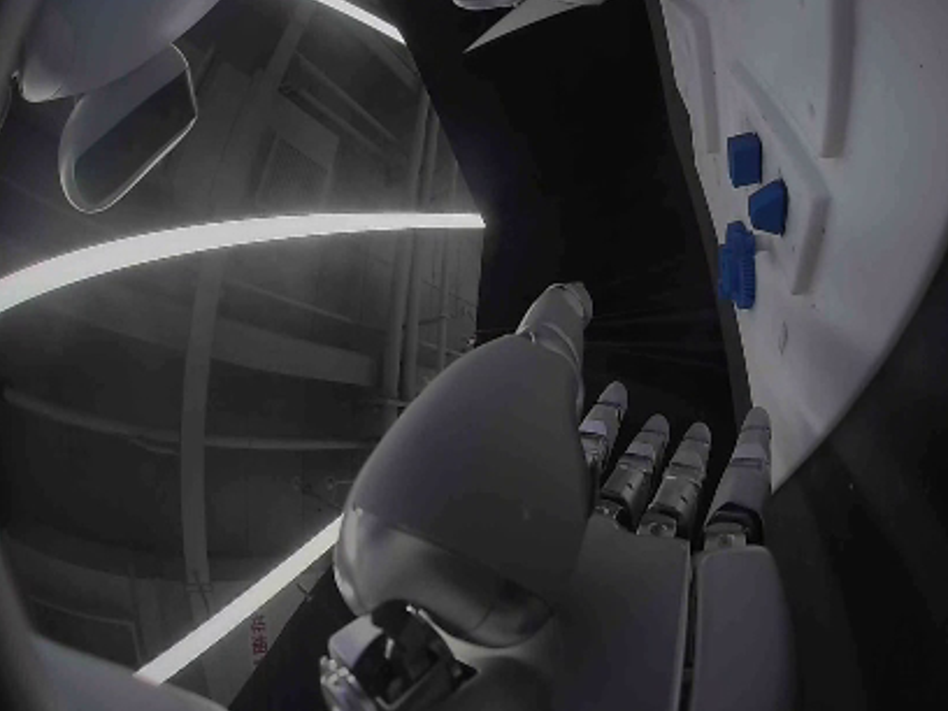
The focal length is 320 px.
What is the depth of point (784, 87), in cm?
8.5
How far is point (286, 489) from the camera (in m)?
1.951
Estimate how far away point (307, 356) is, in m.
1.741
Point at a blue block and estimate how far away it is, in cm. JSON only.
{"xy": [772, 203], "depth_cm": 10.1}
